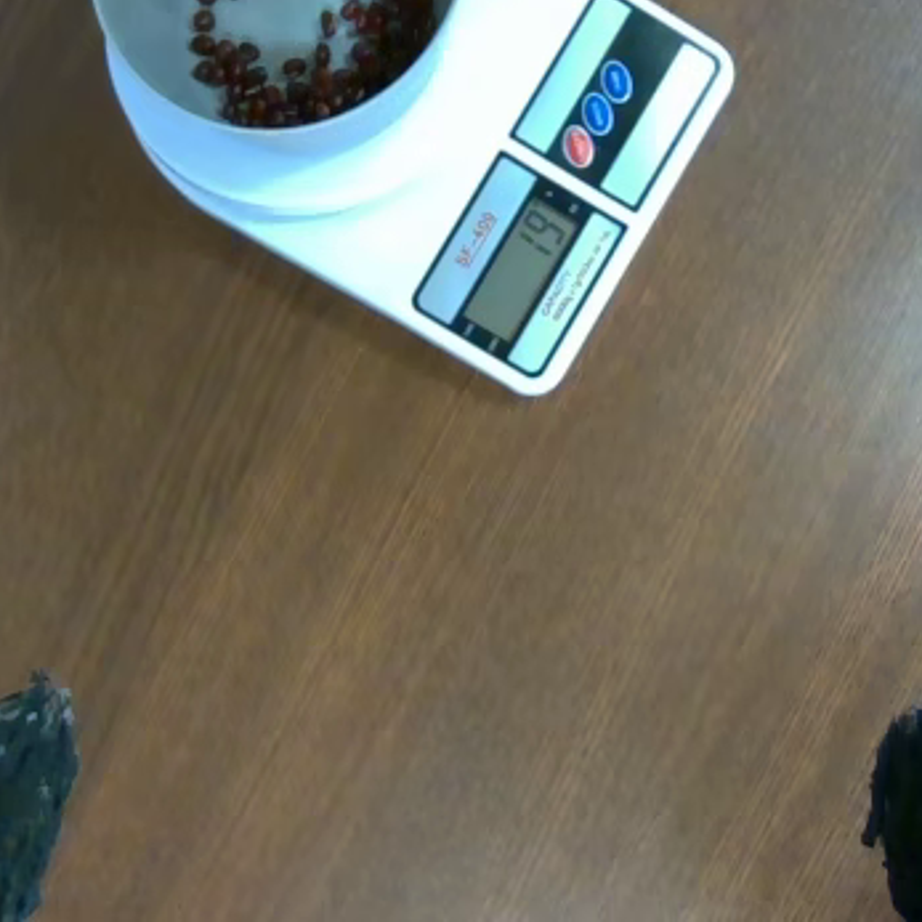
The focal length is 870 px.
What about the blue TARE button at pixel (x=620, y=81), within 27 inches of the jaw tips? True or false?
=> true
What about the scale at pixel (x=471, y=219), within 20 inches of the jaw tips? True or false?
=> true
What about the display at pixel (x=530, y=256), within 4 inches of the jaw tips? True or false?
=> false
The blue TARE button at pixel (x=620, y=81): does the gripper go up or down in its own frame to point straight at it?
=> up
